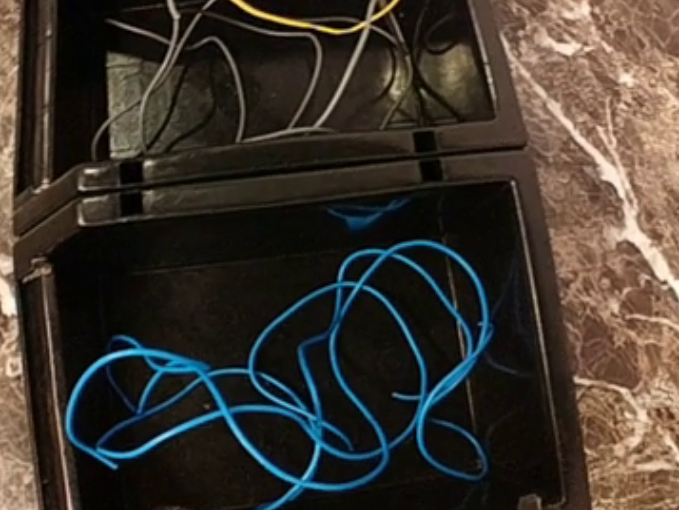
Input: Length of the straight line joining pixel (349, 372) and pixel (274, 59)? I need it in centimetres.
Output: 14 centimetres
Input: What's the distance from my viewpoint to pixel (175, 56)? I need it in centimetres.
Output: 26 centimetres
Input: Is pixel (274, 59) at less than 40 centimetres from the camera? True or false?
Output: True
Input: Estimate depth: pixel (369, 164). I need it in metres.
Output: 0.19 metres
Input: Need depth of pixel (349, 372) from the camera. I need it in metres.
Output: 0.26 metres
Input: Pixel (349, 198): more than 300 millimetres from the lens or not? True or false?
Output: False
